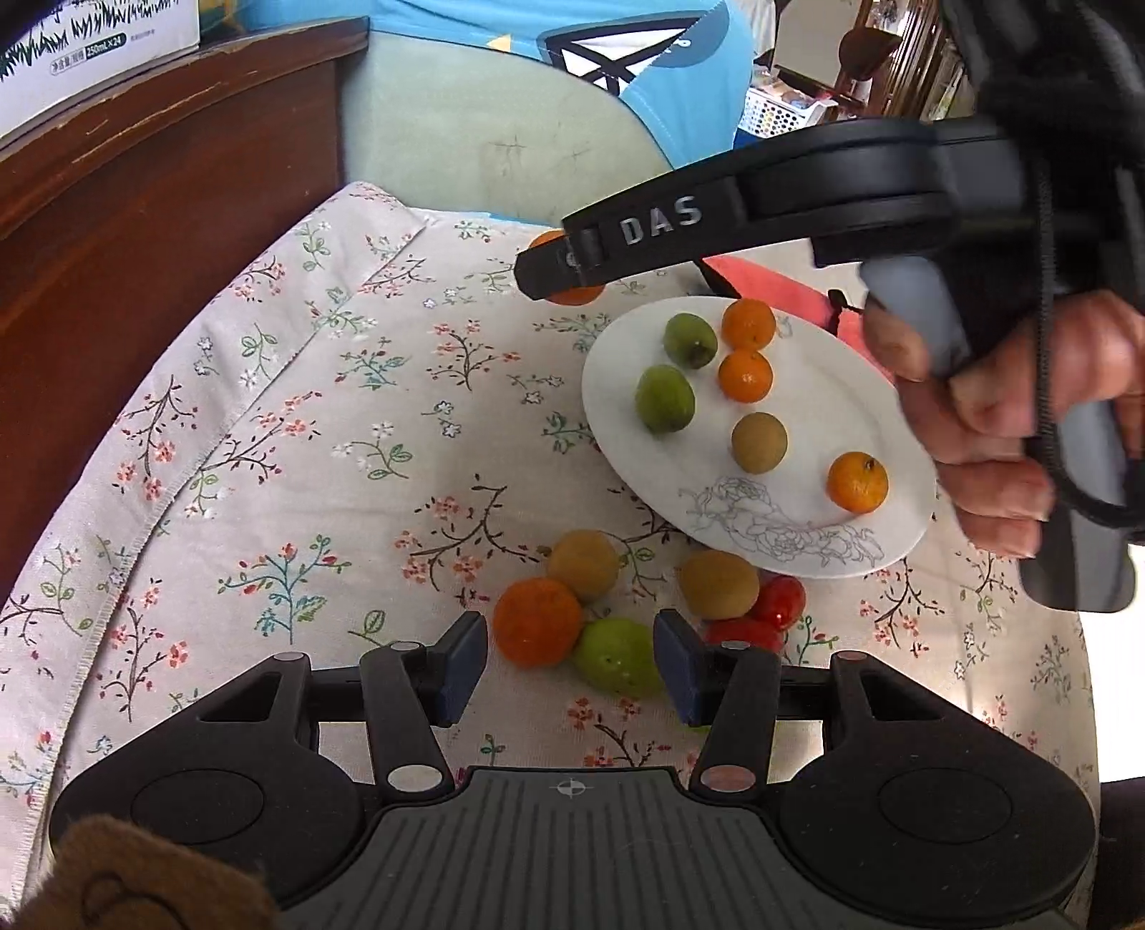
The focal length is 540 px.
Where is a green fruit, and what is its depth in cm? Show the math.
Location: (665, 401)
Opposite edges: (659, 365), (670, 432)
Size in pixels = sqrt((670 - 659)^2 + (432 - 365)^2) = 68 px
True size: about 3.3 cm
Distance = focal length * true size / size in pixels = 540 * 3.3 / 68 = 26.2 cm
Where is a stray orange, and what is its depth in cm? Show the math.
Location: (538, 621)
Opposite edges: (533, 578), (541, 666)
Size in pixels = sqrt((541 - 533)^2 + (666 - 578)^2) = 88 px
True size: about 3.0 cm
Distance = focal length * true size / size in pixels = 540 * 3.0 / 88 = 18.4 cm
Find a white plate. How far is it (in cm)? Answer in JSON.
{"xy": [832, 401], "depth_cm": 29.3}
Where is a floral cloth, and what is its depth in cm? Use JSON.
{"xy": [363, 443], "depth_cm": 23.1}
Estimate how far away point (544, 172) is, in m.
0.365
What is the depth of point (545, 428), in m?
0.256
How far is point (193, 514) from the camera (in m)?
0.199
